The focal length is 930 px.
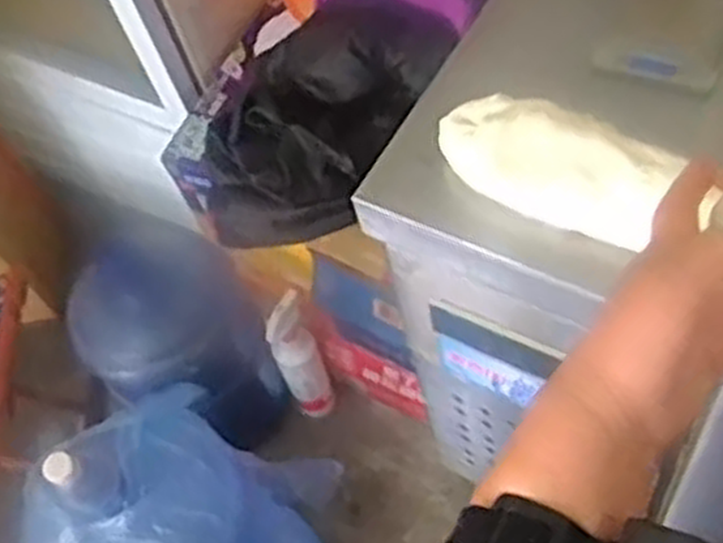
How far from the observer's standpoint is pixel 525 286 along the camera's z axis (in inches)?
28.78

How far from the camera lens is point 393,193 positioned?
76.2 centimetres

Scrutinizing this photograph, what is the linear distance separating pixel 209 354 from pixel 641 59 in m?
0.81

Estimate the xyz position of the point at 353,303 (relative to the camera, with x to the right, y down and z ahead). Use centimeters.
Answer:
(-1.0, 4.4, 126.4)

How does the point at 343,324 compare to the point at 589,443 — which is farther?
the point at 343,324

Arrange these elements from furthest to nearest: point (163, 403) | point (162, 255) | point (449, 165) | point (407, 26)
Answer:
1. point (162, 255)
2. point (163, 403)
3. point (407, 26)
4. point (449, 165)

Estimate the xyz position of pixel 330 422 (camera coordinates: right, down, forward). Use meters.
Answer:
(-0.049, 0.245, 1.511)

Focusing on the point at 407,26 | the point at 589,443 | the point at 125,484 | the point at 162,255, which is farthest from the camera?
the point at 162,255

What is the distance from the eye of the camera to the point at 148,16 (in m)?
1.24

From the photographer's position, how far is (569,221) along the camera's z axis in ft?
2.36

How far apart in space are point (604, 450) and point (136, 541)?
804 mm

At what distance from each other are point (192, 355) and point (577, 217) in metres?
0.80

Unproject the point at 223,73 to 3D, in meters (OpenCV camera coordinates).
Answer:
(-0.187, -0.272, 1.360)

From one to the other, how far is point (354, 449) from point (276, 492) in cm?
29.4

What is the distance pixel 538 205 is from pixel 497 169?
43 millimetres

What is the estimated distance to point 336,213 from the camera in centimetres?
92.4

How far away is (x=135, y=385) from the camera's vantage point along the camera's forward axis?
1.35 metres

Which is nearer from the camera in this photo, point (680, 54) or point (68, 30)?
point (680, 54)

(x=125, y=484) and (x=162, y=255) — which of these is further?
(x=162, y=255)

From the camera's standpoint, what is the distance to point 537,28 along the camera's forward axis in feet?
2.67

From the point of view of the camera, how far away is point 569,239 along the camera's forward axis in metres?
0.72

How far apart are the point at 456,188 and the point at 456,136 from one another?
0.04 m

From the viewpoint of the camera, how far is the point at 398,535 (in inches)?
57.50
